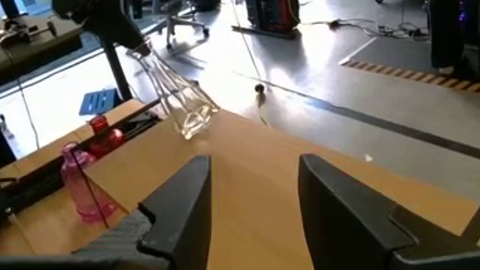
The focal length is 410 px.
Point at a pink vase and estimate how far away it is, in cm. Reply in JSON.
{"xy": [94, 206], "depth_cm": 63.5}
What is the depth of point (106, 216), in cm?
63.6
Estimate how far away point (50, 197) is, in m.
0.729
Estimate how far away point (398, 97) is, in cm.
226.5
